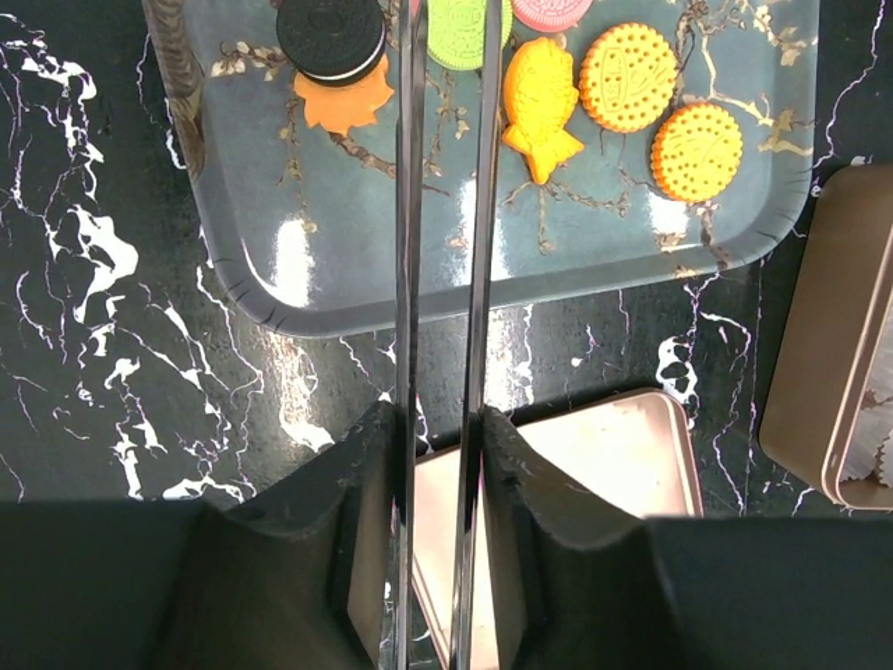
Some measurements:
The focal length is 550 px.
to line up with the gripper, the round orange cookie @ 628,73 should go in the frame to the left.
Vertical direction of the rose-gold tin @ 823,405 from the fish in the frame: down
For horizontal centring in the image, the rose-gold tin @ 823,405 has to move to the left.
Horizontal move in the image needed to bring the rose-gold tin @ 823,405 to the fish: left.
